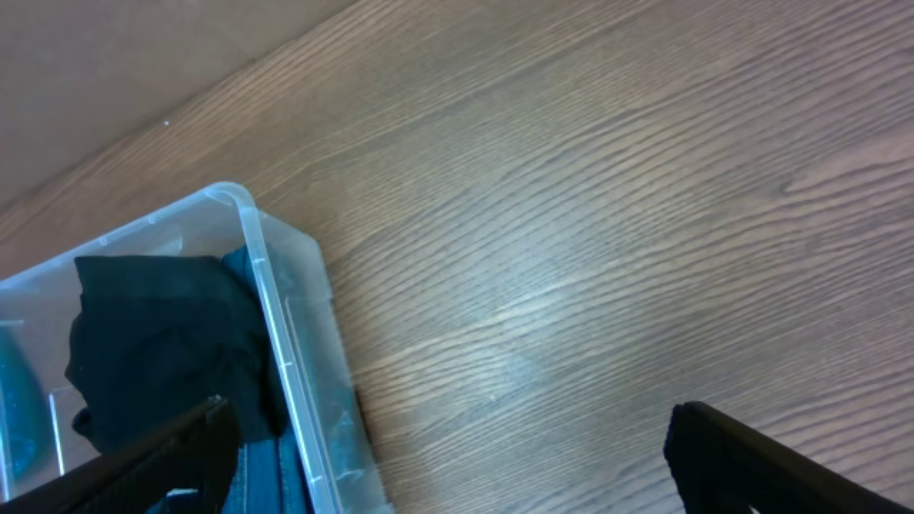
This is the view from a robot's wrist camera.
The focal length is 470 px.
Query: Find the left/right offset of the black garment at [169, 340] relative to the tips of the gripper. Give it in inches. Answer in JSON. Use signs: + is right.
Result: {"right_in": -9.3}
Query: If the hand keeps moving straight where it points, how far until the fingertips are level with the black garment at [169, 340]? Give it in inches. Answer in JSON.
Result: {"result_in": 9.6}
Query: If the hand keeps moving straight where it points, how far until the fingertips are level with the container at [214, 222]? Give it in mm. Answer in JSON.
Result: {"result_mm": 296}
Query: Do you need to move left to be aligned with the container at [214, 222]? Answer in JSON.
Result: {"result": true}
